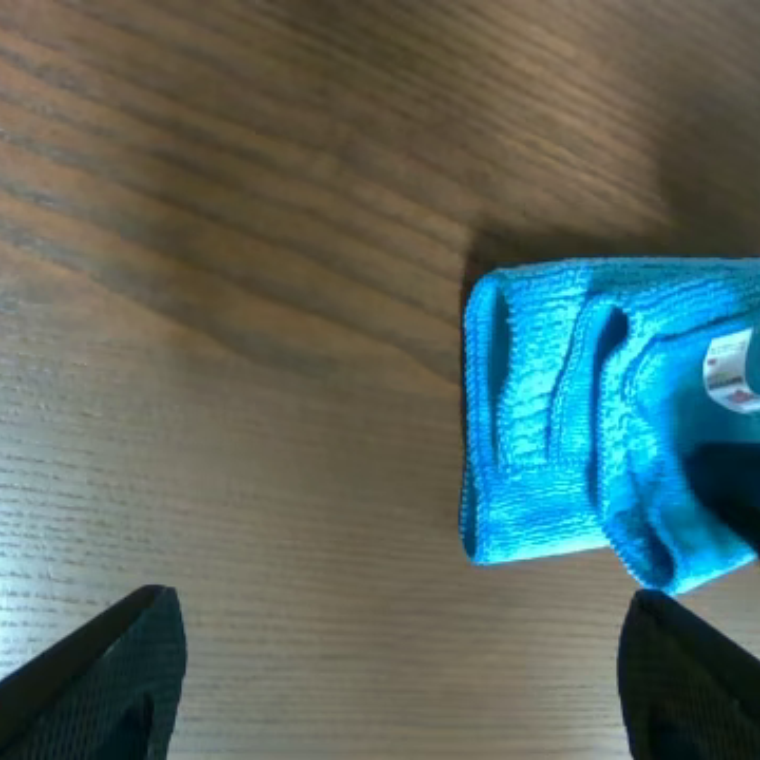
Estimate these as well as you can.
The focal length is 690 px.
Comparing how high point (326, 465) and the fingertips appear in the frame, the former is higher.
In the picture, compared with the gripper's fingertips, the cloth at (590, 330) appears higher.
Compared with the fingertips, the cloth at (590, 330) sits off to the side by 7 cm to the right.
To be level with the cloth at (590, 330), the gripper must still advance 14 cm.
